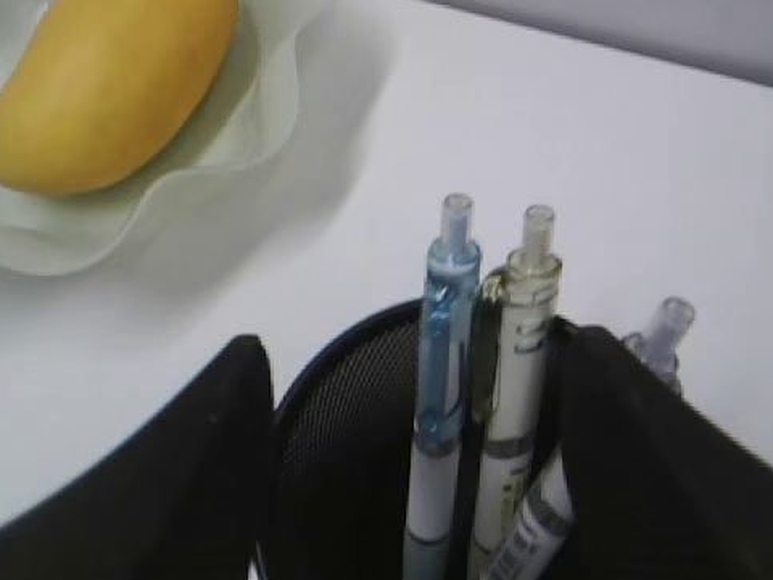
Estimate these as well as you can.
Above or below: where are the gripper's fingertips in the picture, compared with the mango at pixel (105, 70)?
In the picture, the gripper's fingertips are below the mango at pixel (105, 70).
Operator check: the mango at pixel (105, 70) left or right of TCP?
To center on the mango at pixel (105, 70), the arm must translate left.
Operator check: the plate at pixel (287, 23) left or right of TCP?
To center on the plate at pixel (287, 23), the arm must translate left.
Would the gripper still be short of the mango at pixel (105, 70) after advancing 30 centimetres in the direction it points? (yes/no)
No.
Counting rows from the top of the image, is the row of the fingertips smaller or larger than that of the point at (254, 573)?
The row number is smaller for the fingertips.
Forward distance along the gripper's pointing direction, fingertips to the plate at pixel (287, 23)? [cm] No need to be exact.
Along the gripper's pointing direction, the plate at pixel (287, 23) lies ahead of the fingertips by 21 centimetres.
